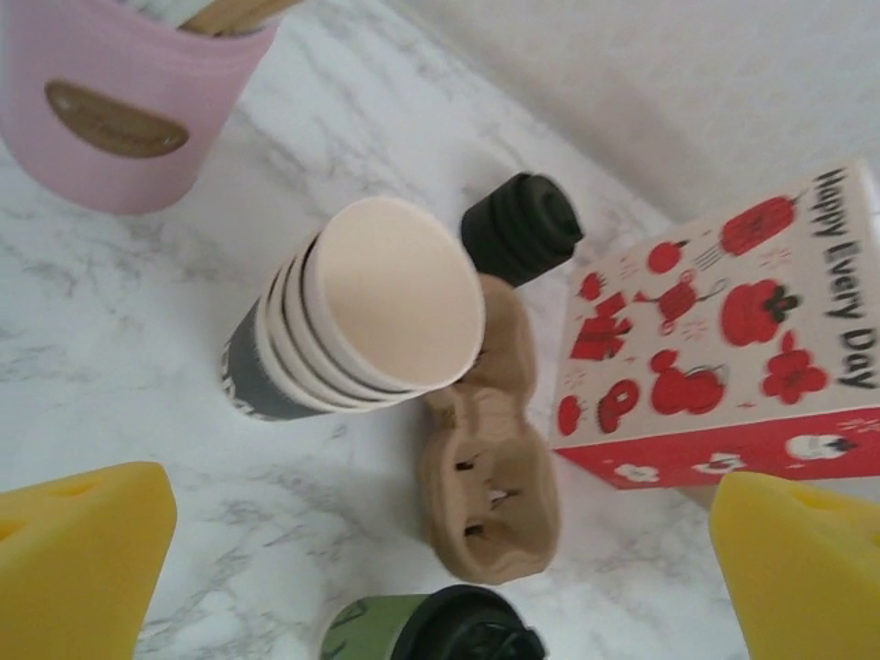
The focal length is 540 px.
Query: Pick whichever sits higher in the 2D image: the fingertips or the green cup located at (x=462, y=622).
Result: the fingertips
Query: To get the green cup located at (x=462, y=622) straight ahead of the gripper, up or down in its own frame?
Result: down
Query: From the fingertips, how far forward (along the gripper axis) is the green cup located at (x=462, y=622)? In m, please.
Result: 0.079
